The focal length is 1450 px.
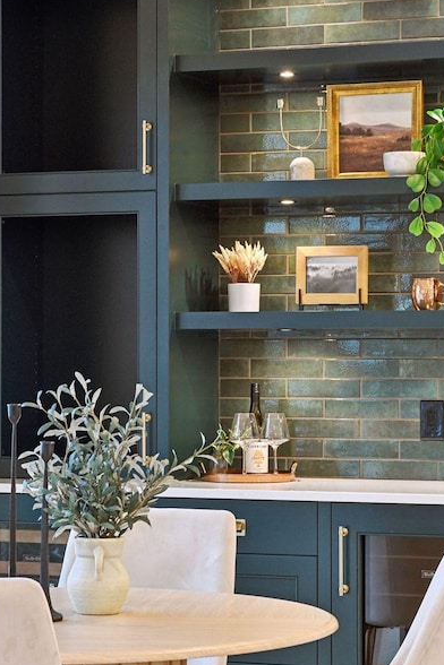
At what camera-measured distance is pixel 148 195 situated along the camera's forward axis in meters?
4.42

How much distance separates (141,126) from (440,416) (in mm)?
1278

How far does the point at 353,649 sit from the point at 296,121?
171 centimetres

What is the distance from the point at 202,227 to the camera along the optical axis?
4.67 meters

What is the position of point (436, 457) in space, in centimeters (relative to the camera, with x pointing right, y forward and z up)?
(67, 449, -39)

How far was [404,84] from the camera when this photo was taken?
444 centimetres

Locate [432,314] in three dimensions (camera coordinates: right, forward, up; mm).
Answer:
(610, 4207, 51)

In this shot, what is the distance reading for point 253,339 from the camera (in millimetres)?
4763

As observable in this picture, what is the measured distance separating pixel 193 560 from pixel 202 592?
217 millimetres

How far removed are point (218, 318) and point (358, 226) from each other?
0.57 meters

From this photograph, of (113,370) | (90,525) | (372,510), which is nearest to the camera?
(90,525)

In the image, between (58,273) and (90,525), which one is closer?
(90,525)

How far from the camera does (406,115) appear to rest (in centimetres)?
444

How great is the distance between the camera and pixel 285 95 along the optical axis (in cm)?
472

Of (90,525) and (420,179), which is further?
(420,179)

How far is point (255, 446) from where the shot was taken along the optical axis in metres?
4.47

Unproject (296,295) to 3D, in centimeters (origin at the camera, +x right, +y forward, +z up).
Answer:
(24, 466, 12)

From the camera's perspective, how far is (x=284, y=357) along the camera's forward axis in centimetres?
472

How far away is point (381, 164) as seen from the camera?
4.45 meters

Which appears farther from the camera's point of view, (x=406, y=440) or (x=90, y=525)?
(x=406, y=440)

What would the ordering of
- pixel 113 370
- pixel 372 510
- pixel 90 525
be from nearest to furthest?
pixel 90 525 → pixel 372 510 → pixel 113 370

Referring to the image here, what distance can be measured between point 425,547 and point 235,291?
3.37ft

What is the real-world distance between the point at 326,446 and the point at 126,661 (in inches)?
90.5
